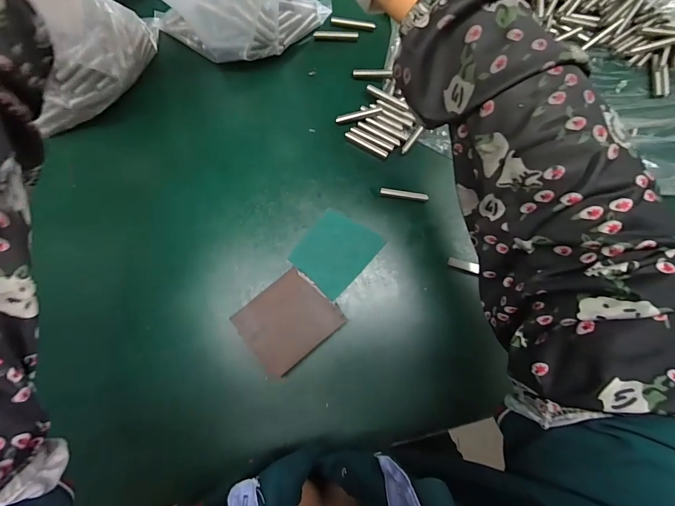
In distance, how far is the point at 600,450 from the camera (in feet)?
0.524

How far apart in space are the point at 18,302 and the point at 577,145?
299mm

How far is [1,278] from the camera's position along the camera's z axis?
0.611 ft

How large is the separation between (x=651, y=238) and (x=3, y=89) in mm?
320

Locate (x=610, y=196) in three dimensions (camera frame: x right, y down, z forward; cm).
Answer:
(13.1, -2.7, 17.5)

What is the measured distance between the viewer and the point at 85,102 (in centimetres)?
33.8

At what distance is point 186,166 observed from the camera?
42.4cm

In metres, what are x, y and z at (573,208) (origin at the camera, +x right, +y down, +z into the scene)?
(0.118, -0.022, 0.182)

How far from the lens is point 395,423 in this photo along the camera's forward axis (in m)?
0.316

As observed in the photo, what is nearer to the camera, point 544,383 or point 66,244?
point 544,383

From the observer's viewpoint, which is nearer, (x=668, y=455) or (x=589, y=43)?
(x=668, y=455)

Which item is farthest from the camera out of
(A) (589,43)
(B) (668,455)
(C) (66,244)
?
(A) (589,43)

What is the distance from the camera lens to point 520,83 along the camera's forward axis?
18.1 centimetres

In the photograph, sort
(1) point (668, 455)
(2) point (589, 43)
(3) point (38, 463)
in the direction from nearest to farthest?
(1) point (668, 455), (3) point (38, 463), (2) point (589, 43)

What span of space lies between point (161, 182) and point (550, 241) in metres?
0.392

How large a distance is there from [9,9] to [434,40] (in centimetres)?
19.8

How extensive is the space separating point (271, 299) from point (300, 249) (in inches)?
2.37

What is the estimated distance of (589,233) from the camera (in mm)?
179

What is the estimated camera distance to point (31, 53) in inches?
7.23

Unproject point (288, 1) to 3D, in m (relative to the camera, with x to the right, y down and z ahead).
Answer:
(-0.049, -0.254, 0.367)

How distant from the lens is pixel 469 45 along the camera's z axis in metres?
0.185

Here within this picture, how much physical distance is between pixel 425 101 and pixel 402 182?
178 mm

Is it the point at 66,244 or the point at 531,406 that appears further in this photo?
the point at 66,244
